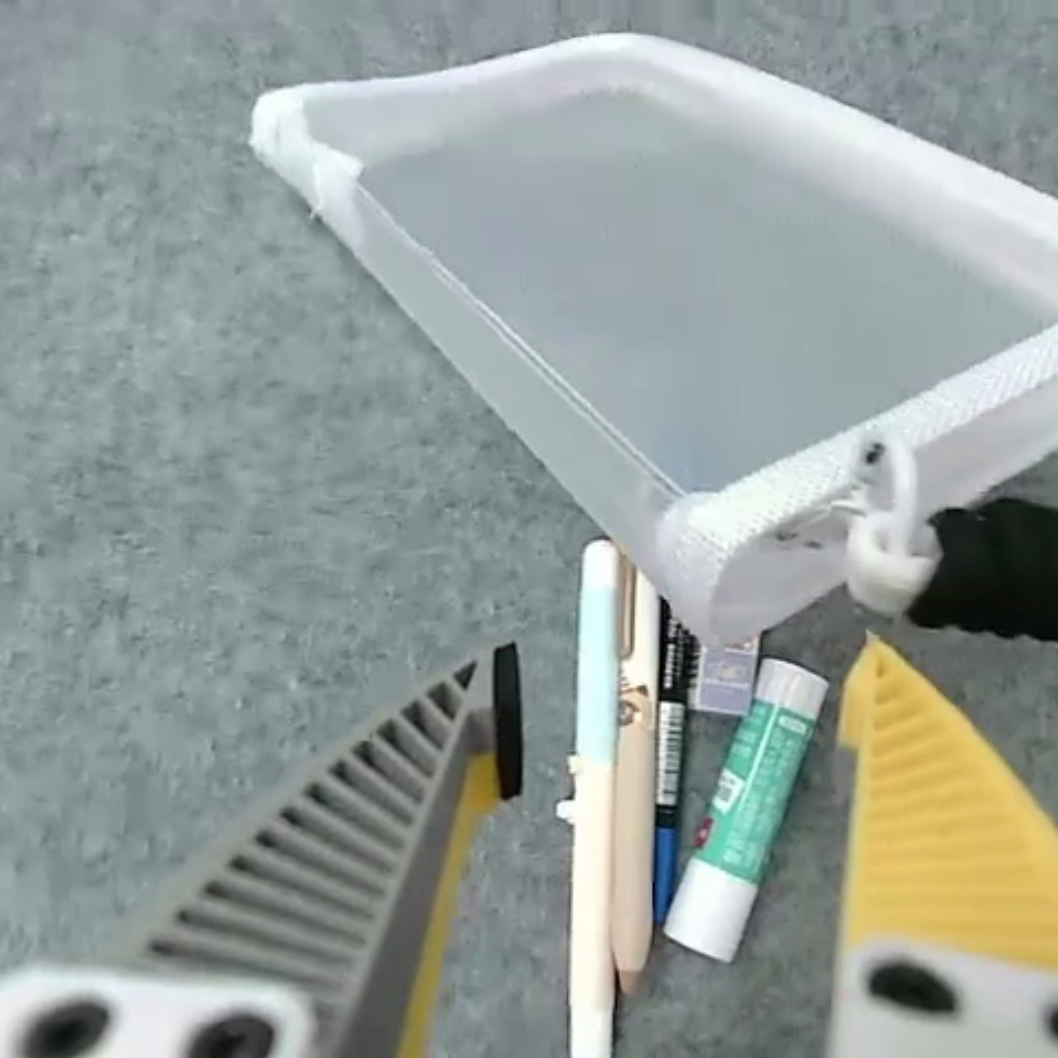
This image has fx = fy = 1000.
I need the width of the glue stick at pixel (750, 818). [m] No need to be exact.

0.02 m

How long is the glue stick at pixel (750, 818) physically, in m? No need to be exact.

0.08 m

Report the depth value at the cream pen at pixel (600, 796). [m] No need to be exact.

0.27 m

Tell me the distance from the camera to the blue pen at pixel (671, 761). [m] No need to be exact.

0.28 m

